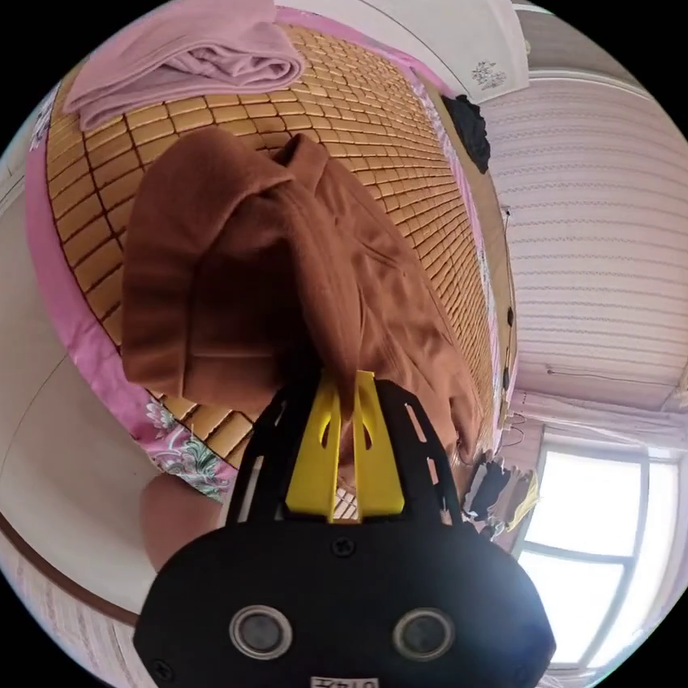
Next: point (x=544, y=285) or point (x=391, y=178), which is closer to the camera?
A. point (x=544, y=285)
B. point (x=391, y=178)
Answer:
B. point (x=391, y=178)
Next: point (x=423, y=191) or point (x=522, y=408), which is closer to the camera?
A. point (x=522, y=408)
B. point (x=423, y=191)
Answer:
B. point (x=423, y=191)
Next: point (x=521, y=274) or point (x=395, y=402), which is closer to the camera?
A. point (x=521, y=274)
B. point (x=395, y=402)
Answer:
B. point (x=395, y=402)
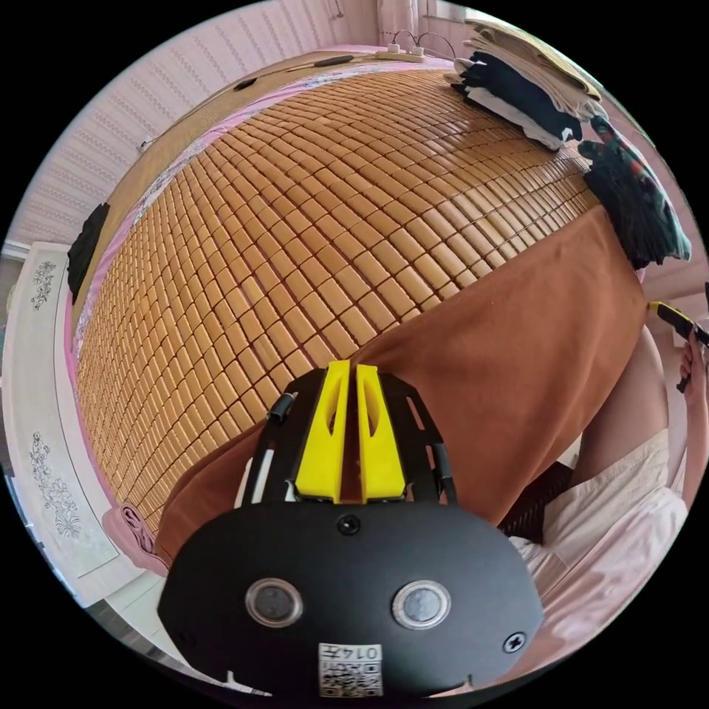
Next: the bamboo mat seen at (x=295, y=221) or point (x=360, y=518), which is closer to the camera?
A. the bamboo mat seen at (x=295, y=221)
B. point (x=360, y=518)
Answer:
B. point (x=360, y=518)
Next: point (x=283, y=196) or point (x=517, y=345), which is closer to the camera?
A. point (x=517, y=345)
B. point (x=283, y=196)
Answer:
A. point (x=517, y=345)
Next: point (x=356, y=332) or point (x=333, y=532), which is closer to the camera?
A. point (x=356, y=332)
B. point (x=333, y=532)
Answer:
B. point (x=333, y=532)
